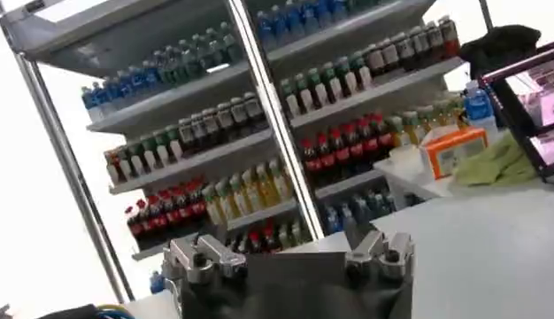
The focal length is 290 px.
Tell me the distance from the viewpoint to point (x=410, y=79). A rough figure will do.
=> It's roughly 138 cm from the lens.
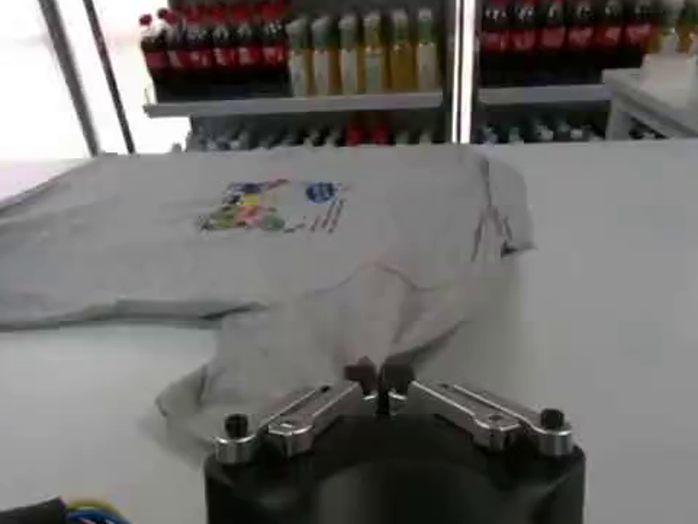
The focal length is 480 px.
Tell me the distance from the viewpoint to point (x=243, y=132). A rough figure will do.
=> It's roughly 159 cm from the lens.
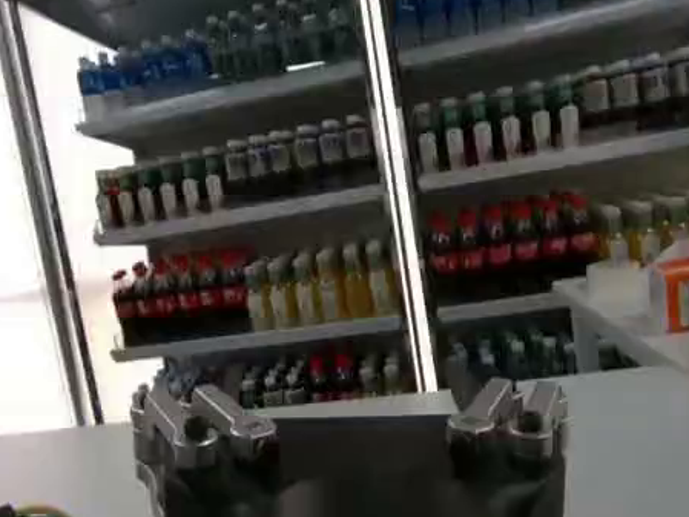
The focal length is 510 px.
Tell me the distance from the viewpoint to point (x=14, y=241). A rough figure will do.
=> It's roughly 230 cm from the lens.
